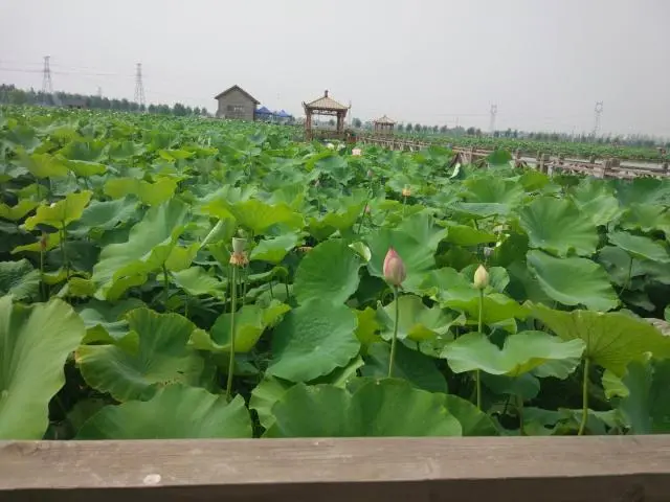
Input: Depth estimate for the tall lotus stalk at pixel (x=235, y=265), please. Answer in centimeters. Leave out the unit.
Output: 206.5
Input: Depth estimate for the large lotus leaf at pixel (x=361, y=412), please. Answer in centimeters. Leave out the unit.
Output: 195.7
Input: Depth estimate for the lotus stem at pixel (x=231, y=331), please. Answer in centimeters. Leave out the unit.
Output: 205.7
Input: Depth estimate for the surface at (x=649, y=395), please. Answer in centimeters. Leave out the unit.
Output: 200.8
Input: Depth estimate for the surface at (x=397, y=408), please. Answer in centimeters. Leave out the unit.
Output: 195.9
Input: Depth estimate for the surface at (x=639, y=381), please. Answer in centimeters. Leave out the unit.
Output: 199.3
